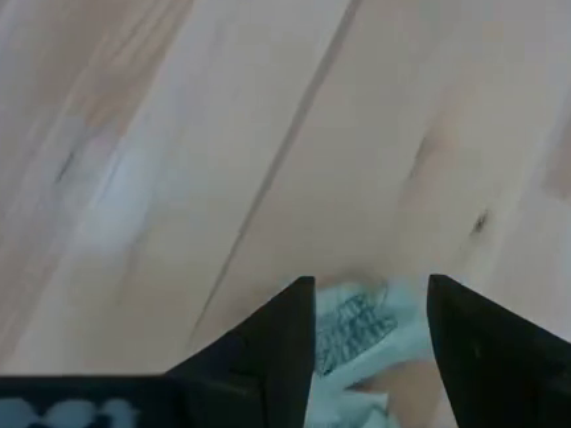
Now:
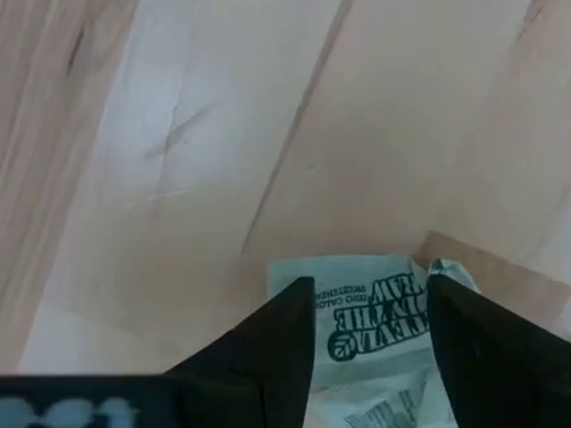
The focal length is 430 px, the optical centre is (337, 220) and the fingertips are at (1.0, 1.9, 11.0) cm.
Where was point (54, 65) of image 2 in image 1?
[46, 177]
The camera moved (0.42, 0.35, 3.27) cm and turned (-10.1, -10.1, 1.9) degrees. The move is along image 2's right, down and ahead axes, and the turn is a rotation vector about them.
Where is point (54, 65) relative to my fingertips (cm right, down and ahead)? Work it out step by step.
Same point in image 1: (46, 177)
Lens distortion: small
With the camera's turn undone = (46, 177) rotated by (10.1, 10.1, -1.9) degrees = (137, 114)
Shift in x = 137 - 54 = 83 px
Pixels from centre = 137 - 337 = -200 px
Depth = (focal length × move right - pixels from centre × move ahead) / shift = (430 × 0.42 - (-200) × 3.27) / 83 = (180.6 - (-654)) / 83 = 834.6 / 83 = 10.1 cm
Right of the camera = (x - centre x) × depth / focal length = (54 - 337) × 10.1 / 430 = -6.6 cm
Down from the camera = (y - centre y) × depth / focal length = (65 - 220) × 10.1 / 430 = -3.6 cm
From the fingertips = (right, down, depth) - fingertips = (-6.6, -3.6, 10.1) - (1.0, 1.9, 11.0) = (-7.6, -5.5, -0.9) cm
Between the fingers? no
